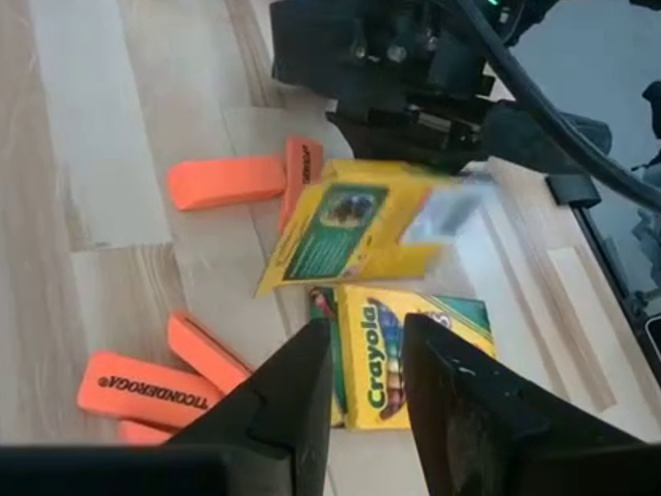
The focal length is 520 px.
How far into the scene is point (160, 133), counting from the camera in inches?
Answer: approximately 10.4in
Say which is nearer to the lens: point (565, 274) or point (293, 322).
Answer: point (293, 322)
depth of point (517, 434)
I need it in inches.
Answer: approximately 2.3in
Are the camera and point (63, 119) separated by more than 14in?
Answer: no
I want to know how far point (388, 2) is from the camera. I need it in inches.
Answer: approximately 8.3in
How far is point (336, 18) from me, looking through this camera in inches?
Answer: approximately 8.4in
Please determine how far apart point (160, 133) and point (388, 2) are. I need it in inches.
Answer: approximately 5.1in
